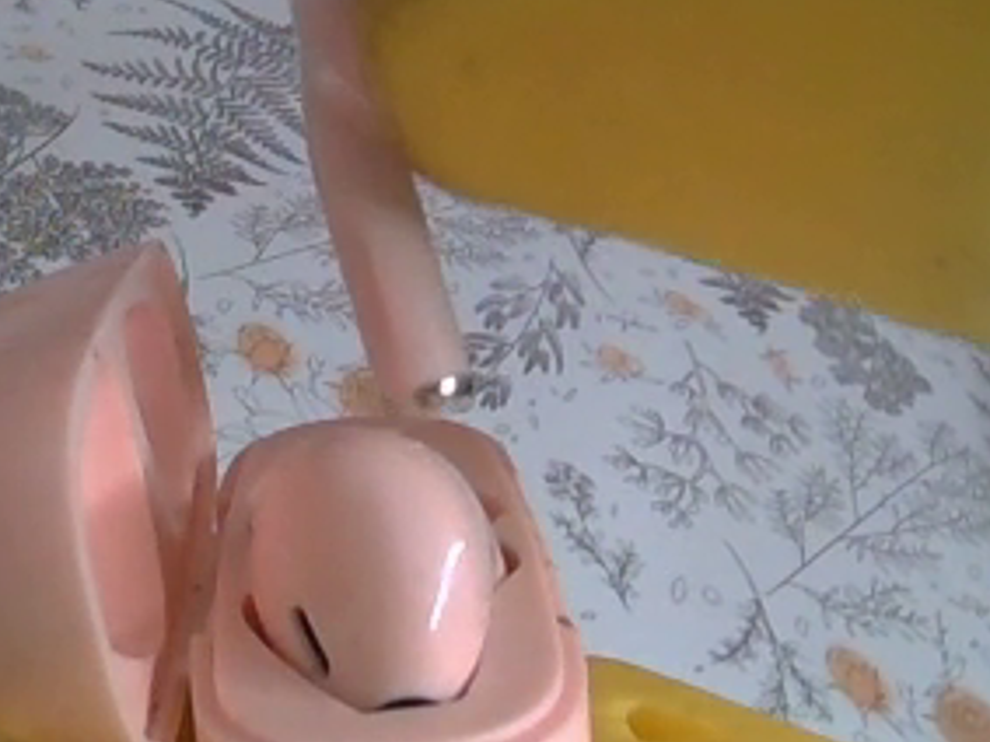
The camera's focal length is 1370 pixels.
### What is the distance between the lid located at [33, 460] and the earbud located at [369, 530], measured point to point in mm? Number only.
16

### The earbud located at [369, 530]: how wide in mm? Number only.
12

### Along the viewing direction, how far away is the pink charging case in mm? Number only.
61

